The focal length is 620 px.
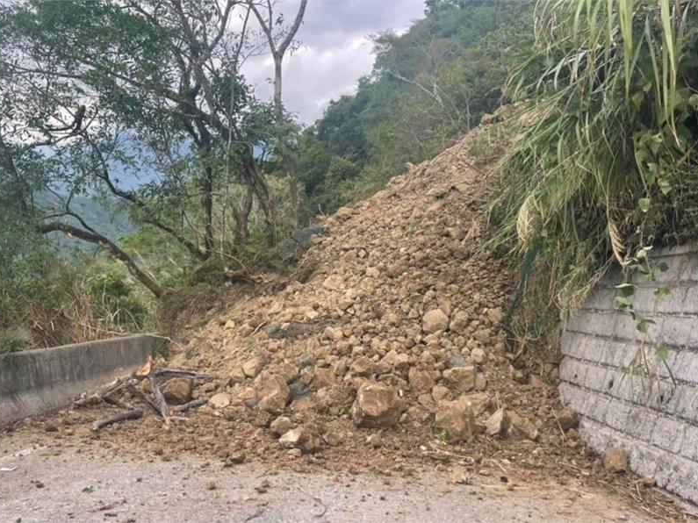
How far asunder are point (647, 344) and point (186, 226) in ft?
20.1

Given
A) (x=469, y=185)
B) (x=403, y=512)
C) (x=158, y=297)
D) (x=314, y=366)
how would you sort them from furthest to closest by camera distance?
(x=158, y=297) > (x=469, y=185) > (x=314, y=366) > (x=403, y=512)

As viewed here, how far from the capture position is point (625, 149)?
3.68 metres

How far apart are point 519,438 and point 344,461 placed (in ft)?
3.84

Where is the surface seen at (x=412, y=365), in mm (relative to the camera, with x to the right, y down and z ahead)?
(467, 772, 4623)

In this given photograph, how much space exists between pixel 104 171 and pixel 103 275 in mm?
1290

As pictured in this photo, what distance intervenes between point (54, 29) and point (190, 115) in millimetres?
1853

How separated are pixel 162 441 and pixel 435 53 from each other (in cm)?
1757

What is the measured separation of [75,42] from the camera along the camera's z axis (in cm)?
696

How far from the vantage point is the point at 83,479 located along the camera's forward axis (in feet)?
11.1

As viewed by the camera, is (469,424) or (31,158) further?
(31,158)

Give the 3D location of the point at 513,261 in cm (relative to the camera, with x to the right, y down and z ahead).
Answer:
(139, 0, 534)

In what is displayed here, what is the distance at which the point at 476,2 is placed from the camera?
75.5 ft

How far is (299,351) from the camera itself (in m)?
5.20

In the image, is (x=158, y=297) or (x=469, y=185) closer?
(x=469, y=185)

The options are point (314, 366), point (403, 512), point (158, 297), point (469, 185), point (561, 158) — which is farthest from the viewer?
point (158, 297)

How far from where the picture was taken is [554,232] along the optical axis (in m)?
4.25

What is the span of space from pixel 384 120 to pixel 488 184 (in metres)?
11.1

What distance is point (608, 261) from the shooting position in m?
4.02

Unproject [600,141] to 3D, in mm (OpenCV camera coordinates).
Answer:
(1459, -698, 3673)

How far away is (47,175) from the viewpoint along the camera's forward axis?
7.08 meters

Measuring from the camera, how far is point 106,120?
7475 mm

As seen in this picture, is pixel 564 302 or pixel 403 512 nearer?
pixel 403 512
